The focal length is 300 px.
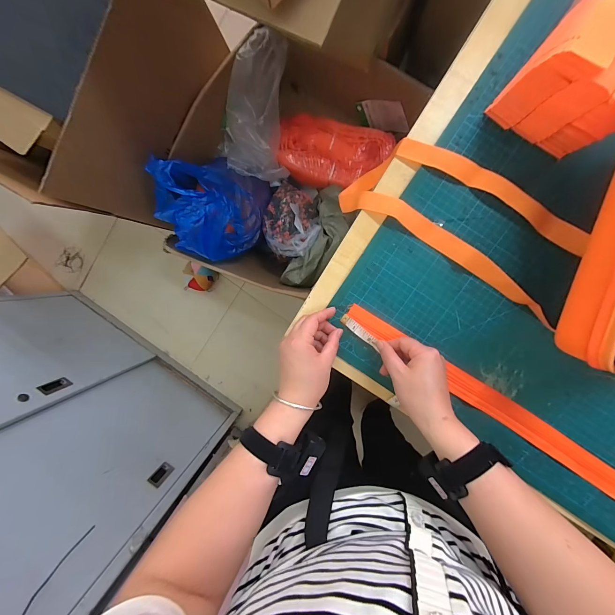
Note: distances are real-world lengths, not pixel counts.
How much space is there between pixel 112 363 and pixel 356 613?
1.180 m

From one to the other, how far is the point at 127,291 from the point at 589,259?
1.425 metres

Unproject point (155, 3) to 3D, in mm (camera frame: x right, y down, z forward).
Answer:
(-322, -645, 632)

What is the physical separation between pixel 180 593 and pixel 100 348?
1.097 metres

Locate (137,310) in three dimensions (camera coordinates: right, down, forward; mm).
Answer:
(-727, 11, 1276)

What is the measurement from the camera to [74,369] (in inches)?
38.09

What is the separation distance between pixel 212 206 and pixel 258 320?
62.4cm

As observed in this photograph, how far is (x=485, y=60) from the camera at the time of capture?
358mm

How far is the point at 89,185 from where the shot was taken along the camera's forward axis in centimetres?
74.2

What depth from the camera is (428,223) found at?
378 mm

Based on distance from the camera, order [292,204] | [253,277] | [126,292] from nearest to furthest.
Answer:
[292,204], [253,277], [126,292]

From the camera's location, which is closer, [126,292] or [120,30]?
[120,30]

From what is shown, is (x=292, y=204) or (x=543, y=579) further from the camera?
(x=292, y=204)

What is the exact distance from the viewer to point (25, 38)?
59.3 cm

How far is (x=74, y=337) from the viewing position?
3.573 feet

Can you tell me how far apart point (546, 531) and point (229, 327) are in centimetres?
121.0

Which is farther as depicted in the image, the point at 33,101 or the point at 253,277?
the point at 253,277

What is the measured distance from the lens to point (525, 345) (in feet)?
1.276

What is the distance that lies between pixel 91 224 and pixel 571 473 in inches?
62.33

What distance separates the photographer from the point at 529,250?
0.377m

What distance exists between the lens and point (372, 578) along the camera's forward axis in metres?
0.198

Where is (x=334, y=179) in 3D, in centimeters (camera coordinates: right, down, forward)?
(9.6, -44.7, 104.0)

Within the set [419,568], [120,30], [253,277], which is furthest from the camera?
[253,277]
